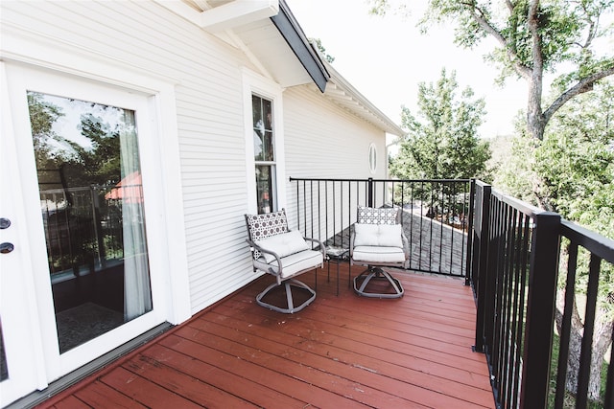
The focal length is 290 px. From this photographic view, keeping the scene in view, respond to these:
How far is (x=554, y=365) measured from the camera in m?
8.46

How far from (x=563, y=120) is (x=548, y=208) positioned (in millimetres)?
6333

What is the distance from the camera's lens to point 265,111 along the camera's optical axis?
12.9ft

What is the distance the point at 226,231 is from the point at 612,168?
8.87 m

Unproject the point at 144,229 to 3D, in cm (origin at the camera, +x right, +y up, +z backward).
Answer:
(-138, -21, -246)

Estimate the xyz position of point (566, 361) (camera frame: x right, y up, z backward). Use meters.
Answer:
(0.72, -0.44, -0.81)

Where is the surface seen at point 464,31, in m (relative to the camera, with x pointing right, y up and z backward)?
(5.73, 6.31, -10.49)

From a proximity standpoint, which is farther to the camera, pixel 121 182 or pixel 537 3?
pixel 537 3

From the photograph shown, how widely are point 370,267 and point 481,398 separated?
1.72 metres

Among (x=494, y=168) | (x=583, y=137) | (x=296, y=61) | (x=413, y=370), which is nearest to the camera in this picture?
(x=413, y=370)

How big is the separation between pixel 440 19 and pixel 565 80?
4436 mm

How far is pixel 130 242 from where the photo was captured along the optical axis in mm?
2377

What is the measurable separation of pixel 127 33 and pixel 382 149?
10.3 m

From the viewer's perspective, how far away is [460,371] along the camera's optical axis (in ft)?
6.50

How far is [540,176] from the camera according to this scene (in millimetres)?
7566

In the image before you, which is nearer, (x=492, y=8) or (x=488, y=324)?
(x=488, y=324)

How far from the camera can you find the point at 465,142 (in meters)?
14.3

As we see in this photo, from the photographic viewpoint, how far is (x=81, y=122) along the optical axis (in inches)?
79.7

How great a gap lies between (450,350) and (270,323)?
4.92 ft

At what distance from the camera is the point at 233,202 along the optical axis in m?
3.33

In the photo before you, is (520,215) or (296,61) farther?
(296,61)

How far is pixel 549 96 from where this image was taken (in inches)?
490

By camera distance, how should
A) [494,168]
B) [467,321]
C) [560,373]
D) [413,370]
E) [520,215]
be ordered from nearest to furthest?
[560,373] < [520,215] < [413,370] < [467,321] < [494,168]
